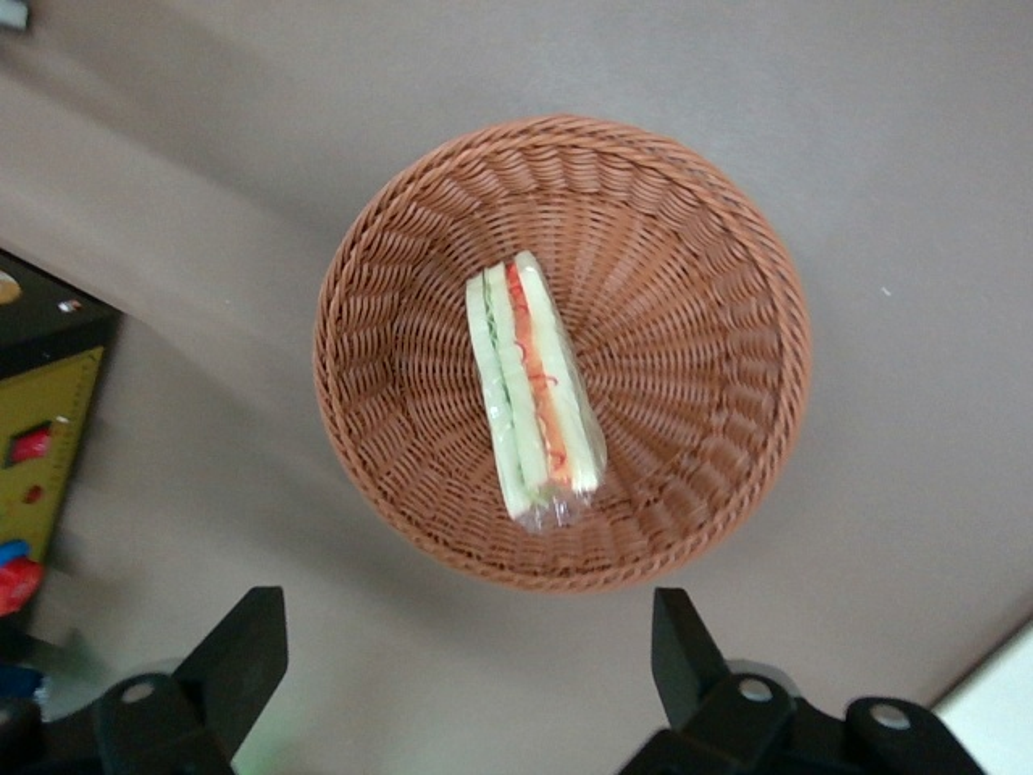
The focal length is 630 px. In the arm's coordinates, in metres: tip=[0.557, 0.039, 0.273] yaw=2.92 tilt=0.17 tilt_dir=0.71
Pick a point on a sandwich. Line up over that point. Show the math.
Sandwich: pixel (535, 396)
Going straight down, the gripper lands at: (530, 393)
Gap right in the picture ≈ 0.002 m
Gap up in the picture ≈ -0.002 m
Picture right, in the arm's axes = (cos(yaw), sin(yaw)) = (cos(2.92), sin(2.92)) = (-0.976, 0.220)
Picture up, in the arm's axes = (-sin(yaw), cos(yaw)) = (-0.220, -0.976)
Move = gap right * picture right + gap up * picture up = 0.002 * (-0.976, 0.220) + (-0.002) * (-0.220, -0.976) = (-0.002, 0.002) m
New position = tip + move = (0.557, 0.039) + (-0.002, 0.002) = (0.555, 0.041) m
Length of the move = sqrt((-0.002)^2 + 0.002^2) = 0.003 m
Lined up before moving (within 0.02 m)? 0.003 < 0.02, so yes
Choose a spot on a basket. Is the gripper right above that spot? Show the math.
Basket: pixel (710, 293)
Going straight down, the gripper lands at: (530, 393)
Gap right in the picture ≈ 0.107 m
Gap up in the picture ≈ 0.041 m
Picture right, in the arm's axes = (cos(yaw), sin(yaw)) = (cos(2.92), sin(2.92)) = (-0.976, 0.220)
Picture up, in the arm's axes = (-sin(yaw), cos(yaw)) = (-0.220, -0.976)
Move = gap right * picture right + gap up * picture up = 0.107 * (-0.976, 0.220) + 0.041 * (-0.220, -0.976) = (-0.113, -0.016) m
New position = tip + move = (0.557, 0.039) + (-0.113, -0.016) = (0.444, 0.023) m
Length of the move = sqrt((-0.113)^2 + (-0.016)^2) = 0.114 m
Lined up (within 0.02 m)? 0.114 >= 0.02, so no
